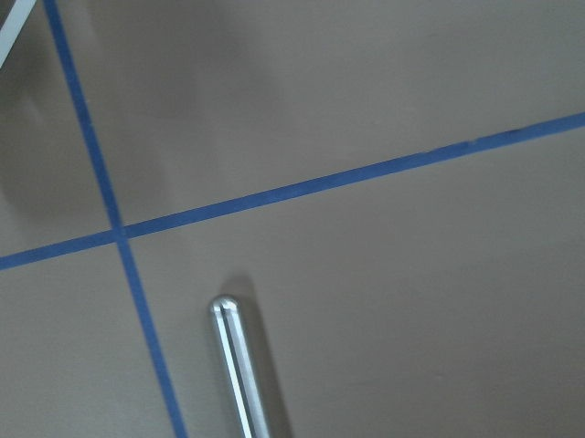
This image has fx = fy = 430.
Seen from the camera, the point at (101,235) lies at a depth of 32 centimeters.
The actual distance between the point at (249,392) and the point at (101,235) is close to 16 centimeters.
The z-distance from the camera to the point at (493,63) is 29 centimeters.
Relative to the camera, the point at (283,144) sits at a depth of 31 centimeters.
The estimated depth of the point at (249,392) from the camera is 31 centimeters.
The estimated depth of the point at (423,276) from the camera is 31 centimeters.
